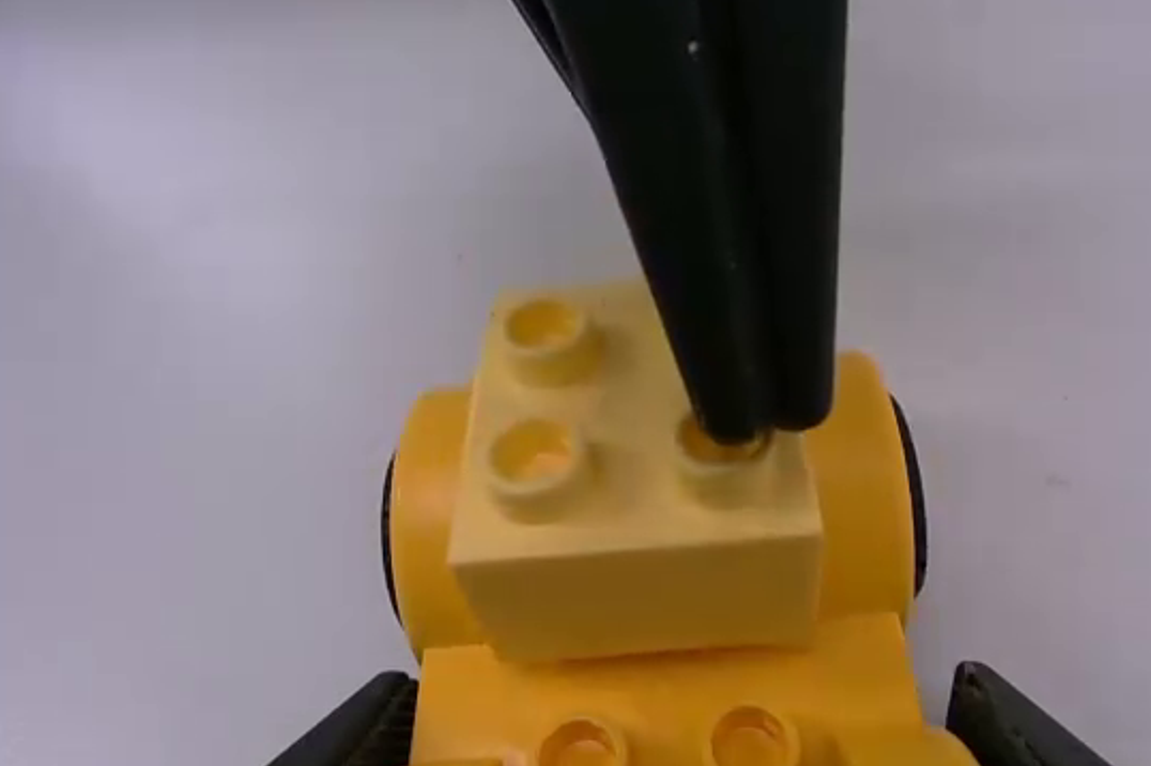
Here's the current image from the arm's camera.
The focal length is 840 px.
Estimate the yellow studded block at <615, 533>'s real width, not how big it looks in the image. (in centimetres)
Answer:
About 3.2 centimeters.
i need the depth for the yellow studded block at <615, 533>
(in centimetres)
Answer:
About 7.3 centimeters.
